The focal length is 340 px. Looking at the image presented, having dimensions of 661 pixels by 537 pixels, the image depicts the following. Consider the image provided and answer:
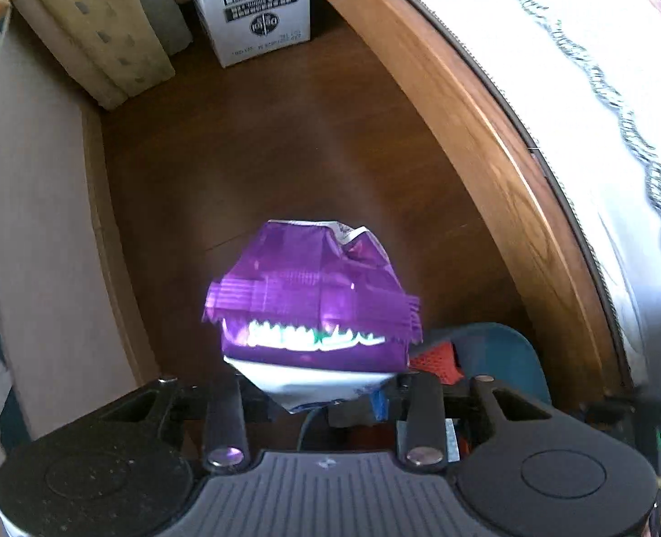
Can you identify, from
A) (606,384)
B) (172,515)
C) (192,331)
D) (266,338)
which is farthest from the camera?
(192,331)

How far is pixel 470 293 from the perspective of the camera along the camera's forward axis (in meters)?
0.526

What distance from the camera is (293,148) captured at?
1.782 ft

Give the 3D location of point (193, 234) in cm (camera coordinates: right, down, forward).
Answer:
(-22.0, -5.5, 51.3)

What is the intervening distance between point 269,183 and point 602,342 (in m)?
0.512

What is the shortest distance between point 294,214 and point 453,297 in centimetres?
28.8

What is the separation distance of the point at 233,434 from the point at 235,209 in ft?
1.620

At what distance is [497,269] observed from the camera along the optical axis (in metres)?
0.535

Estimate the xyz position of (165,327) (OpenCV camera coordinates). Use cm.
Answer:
(-25.9, 9.2, 48.5)

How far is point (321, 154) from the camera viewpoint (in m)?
0.544

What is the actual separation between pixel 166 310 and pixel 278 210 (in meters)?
0.239

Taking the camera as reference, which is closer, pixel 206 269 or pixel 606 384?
pixel 606 384

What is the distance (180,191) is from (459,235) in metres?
0.474

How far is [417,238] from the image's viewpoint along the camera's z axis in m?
0.530

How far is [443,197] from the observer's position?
54.3cm

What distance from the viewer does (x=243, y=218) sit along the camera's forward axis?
52.1cm

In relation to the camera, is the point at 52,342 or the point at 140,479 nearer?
the point at 140,479

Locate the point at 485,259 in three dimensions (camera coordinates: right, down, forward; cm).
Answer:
(26.2, -1.5, 53.4)

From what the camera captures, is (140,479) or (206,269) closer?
(140,479)

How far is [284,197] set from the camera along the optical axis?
0.529 metres

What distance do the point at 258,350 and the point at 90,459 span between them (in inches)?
1.99

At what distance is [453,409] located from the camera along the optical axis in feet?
0.270

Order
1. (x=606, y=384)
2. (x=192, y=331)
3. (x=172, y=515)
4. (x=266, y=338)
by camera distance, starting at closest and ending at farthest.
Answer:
(x=172, y=515)
(x=266, y=338)
(x=606, y=384)
(x=192, y=331)
